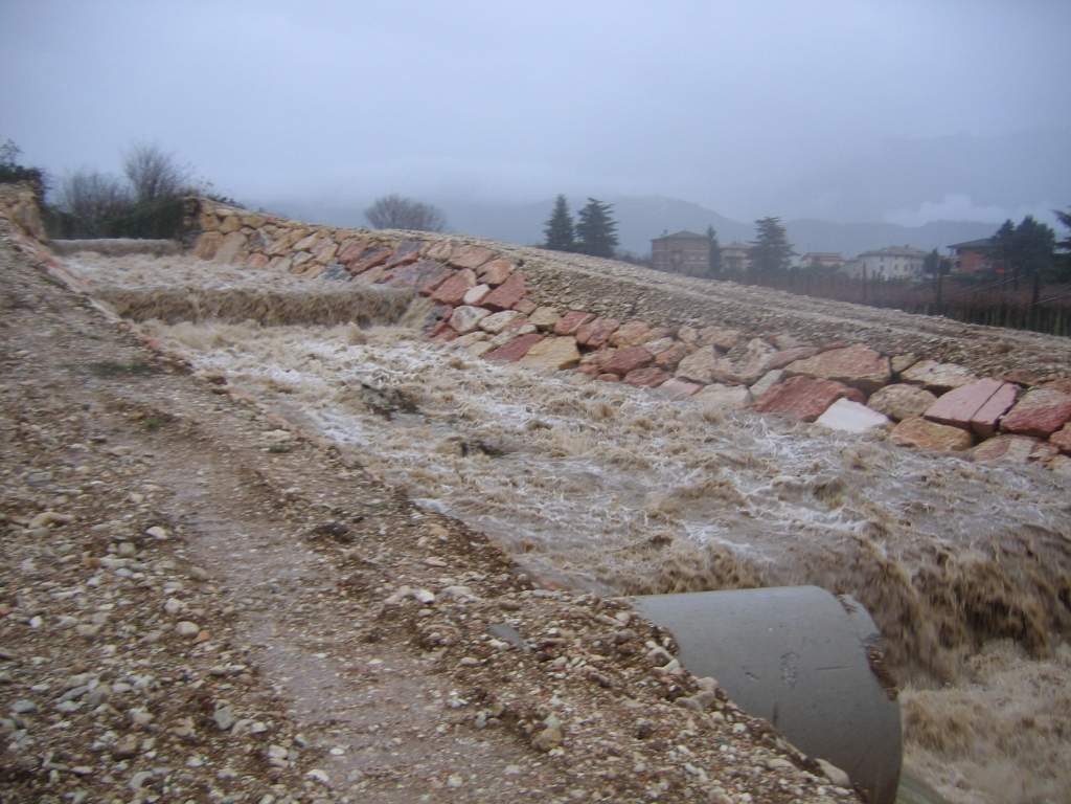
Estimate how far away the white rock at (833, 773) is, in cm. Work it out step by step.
Opposite edges: (816, 761), (850, 782)
Real span ≈ 11.5 cm
Span in pixels = √((850 − 816)² + (782 − 761)²) = 40 px
Focal length ≈ 780 px
Depth = focal length × real span / span in pixels = 780 × 11.5 / 40 = 224.2 cm
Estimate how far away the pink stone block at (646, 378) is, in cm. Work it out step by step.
Opposite edges: (624, 376), (671, 376)
Real span ≈ 40.9 cm
Span in pixels = 671 − 624 = 47 px
Depth = focal length × real span / span in pixels = 780 × 40.9 / 47 = 678.8 cm
